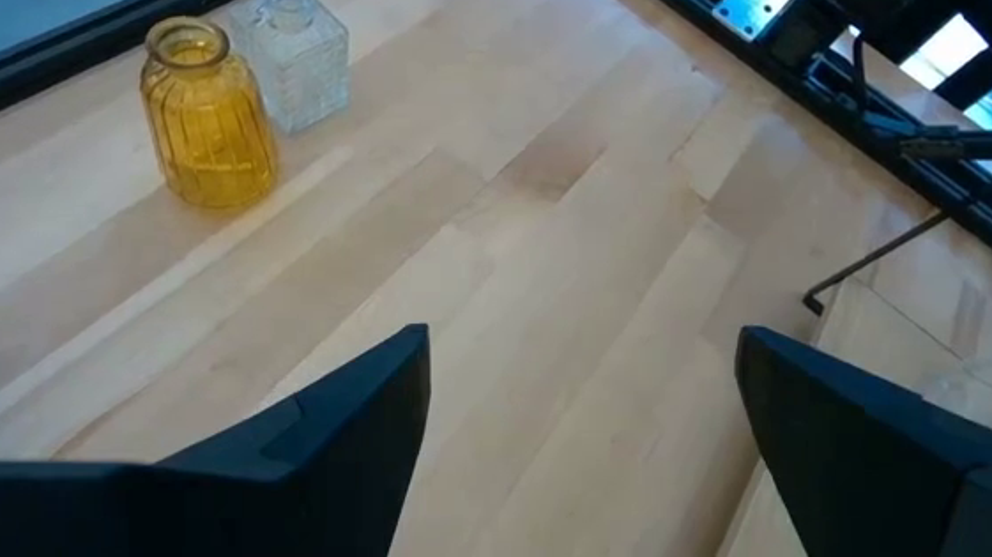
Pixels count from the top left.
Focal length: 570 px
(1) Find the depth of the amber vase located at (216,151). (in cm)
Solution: The depth is 31.6 cm.
